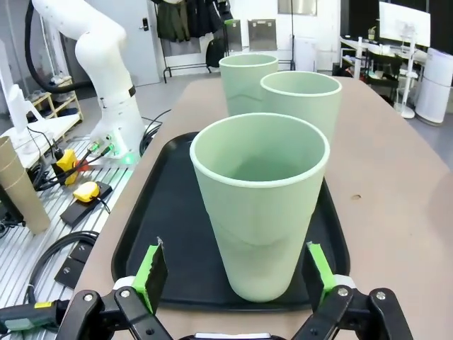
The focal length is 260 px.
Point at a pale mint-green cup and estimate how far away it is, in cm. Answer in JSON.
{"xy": [260, 163], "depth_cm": 21.1}
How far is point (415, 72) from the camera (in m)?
2.328
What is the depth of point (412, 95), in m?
2.689
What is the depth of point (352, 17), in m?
3.284
